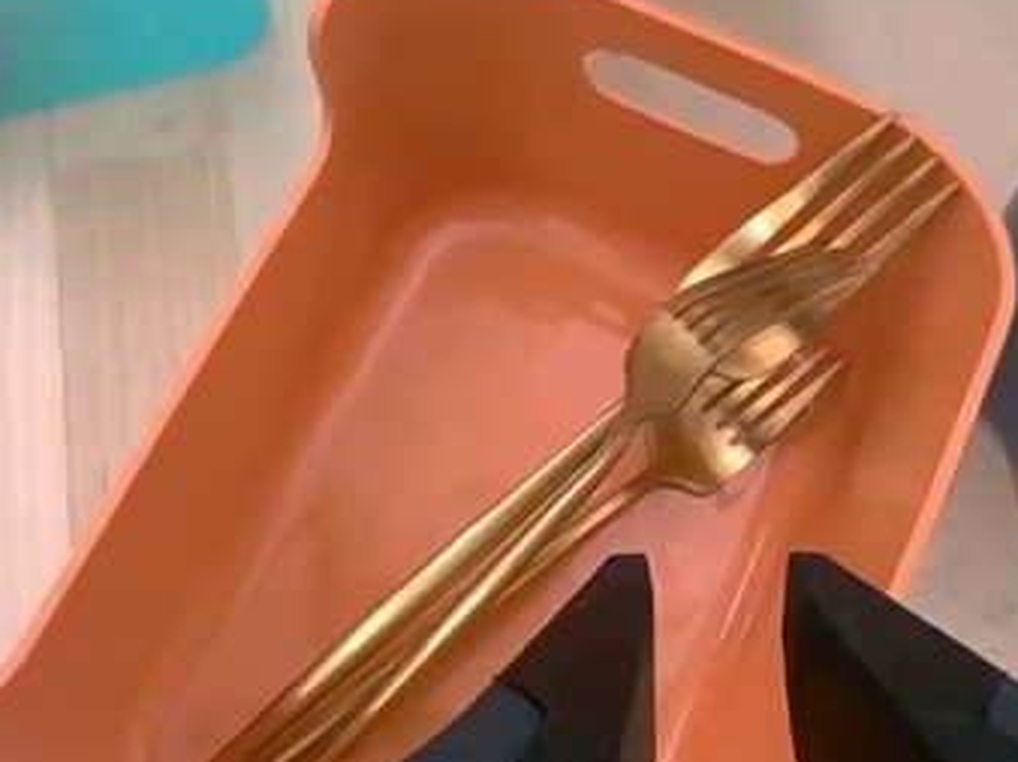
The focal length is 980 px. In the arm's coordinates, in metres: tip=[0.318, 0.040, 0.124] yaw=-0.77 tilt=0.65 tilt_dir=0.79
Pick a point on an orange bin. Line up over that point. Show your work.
Orange bin: pixel (350, 218)
Spot straight below the gripper: (657, 689)
Gap right in the picture ≈ -0.072 m
Gap up in the picture ≈ 0.103 m
Picture right, in the arm's axes = (cos(yaw), sin(yaw)) = (cos(-0.77), sin(-0.77)) = (0.718, -0.696)
Picture up, in the arm's axes = (-sin(yaw), cos(yaw)) = (0.696, 0.718)
Move = gap right × picture right + gap up × picture up = -0.072 × (0.718, -0.696) + 0.103 × (0.696, 0.718) = (0.020, 0.124) m
Target = tip + move = (0.318, 0.040) + (0.020, 0.124) = (0.338, 0.164) m
Length of the move = √(0.020² + 0.124²) = 0.126 m
Lined up to begin with (within 0.02 m)? 0.126 ≥ 0.02, so no
